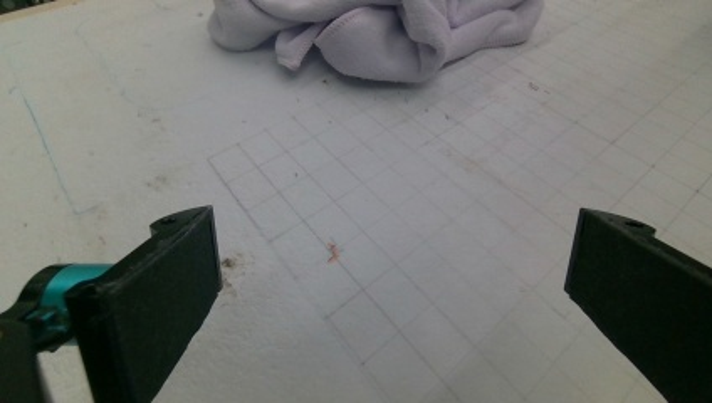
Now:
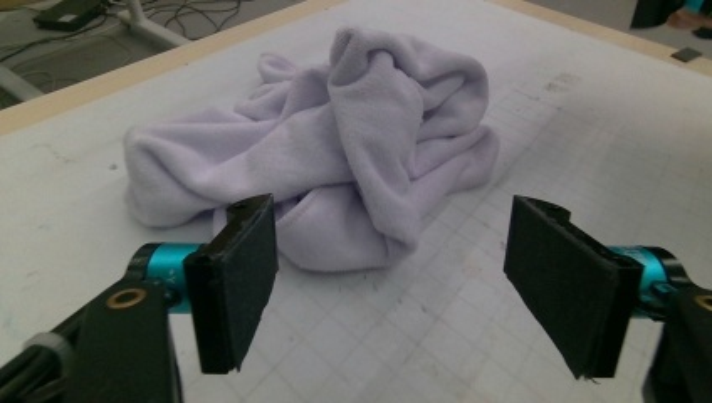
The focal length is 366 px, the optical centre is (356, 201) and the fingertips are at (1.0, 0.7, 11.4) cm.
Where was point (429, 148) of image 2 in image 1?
[471, 2]
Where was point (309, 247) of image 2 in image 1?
[352, 50]
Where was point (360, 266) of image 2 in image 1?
[394, 78]
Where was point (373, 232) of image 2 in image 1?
[409, 48]
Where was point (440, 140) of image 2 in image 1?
out of view
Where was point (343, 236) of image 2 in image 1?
[382, 47]
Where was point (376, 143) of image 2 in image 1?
out of view
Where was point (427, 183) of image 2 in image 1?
[465, 30]
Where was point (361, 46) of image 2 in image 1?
out of view
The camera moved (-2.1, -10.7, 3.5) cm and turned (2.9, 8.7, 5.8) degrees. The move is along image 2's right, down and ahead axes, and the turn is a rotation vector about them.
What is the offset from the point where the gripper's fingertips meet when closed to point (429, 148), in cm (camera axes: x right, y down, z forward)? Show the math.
Same point in image 1: (471, 2)
Lens distortion: small
With the camera's turn undone = (471, 2) rotated by (-2.9, -8.7, -5.8) degrees = (392, 24)
Disparity in y = 24 - 148 = -124 px
Pixels from centre = 24 - 201 = -177 px
Depth = (focal length * move down - pixels from centre * move ahead) / disparity = (366 * (-10.7) - (-177) * 3.5) / (-124) = (-3916.2 - (-619.5)) / (-124) = -3296.7 / (-124) = 26.6 cm
Right of the camera = (x - centre x) * depth / focal length = (429 - 356) * 26.6 / 366 = 5.3 cm
Down from the camera = (y - centre y) * depth / focal length = (148 - 201) * 26.6 / 366 = -3.9 cm
From the fingertips = (right, down, depth) - fingertips = (5.3, -3.9, 26.6) - (1.0, 0.7, 11.4) = (4.3, -4.6, 15.2) cm
Is that point where the fingertips would close? no
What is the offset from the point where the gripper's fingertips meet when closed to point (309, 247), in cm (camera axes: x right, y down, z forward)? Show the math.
Same point in image 1: (352, 50)
Lens distortion: small
With the camera's turn undone = (352, 50) rotated by (-2.9, -8.7, -5.8) degrees = (282, 73)
Disparity in y = 73 - 247 = -174 px
Pixels from centre = 73 - 201 = -128 px
Depth = (focal length * move down - pixels from centre * move ahead) / disparity = (366 * (-10.7) - (-128) * 3.5) / (-174) = (-3916.2 - (-448)) / (-174) = -3468.2 / (-174) = 19.9 cm
Right of the camera = (x - centre x) * depth / focal length = (309 - 356) * 19.9 / 366 = -2.6 cm
Down from the camera = (y - centre y) * depth / focal length = (247 - 201) * 19.9 / 366 = 2.5 cm
From the fingertips = (right, down, depth) - fingertips = (-2.6, 2.5, 19.9) - (1.0, 0.7, 11.4) = (-3.6, 1.8, 8.5) cm
Is that point where the fingertips would close? no
